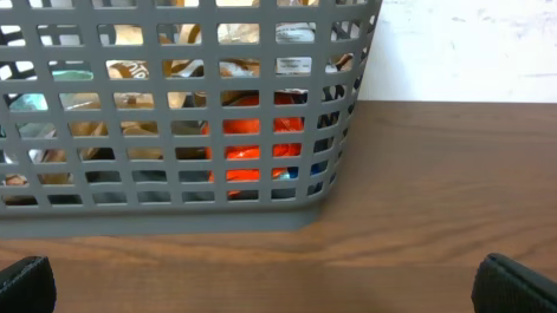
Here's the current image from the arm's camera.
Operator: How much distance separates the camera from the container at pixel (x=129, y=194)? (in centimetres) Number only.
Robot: 30.5
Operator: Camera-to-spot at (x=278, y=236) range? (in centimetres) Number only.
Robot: 35.3
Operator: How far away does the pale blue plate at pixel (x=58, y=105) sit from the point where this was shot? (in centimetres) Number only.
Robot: not visible
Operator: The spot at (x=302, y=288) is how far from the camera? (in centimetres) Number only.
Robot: 30.4
